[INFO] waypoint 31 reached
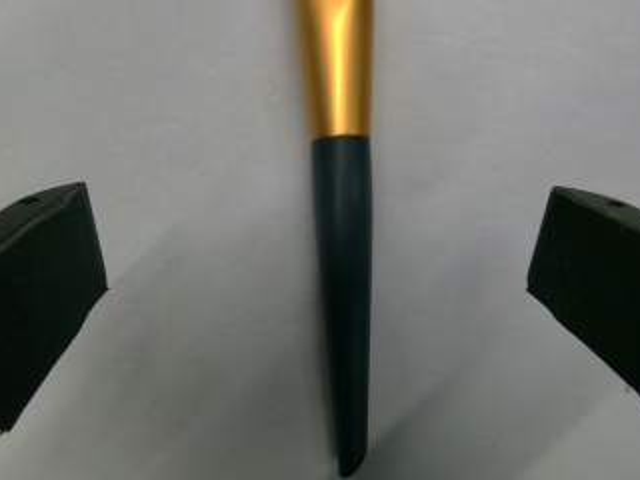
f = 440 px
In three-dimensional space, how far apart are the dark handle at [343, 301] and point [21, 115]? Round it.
11 centimetres
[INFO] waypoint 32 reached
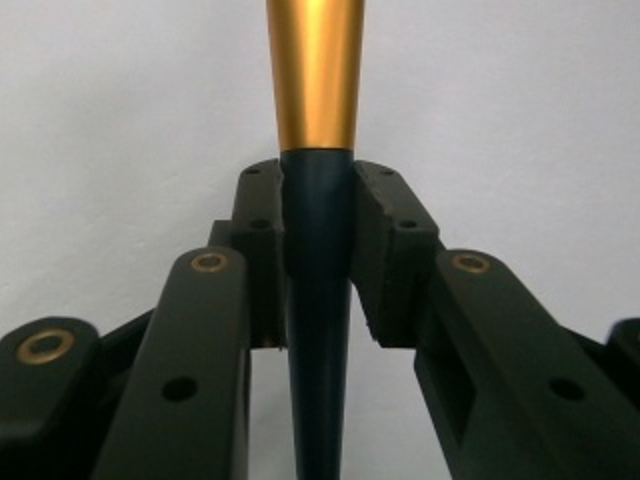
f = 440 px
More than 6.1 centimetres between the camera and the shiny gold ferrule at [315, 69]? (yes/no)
yes
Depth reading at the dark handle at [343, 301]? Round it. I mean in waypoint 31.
12 centimetres
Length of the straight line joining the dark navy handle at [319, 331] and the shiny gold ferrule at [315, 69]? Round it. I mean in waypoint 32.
6 centimetres
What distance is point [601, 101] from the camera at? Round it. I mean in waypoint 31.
14 centimetres
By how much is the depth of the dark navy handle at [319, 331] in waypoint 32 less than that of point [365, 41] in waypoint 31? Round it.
2 centimetres
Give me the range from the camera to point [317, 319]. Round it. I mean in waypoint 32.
10 centimetres
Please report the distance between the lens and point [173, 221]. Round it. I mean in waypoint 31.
13 centimetres
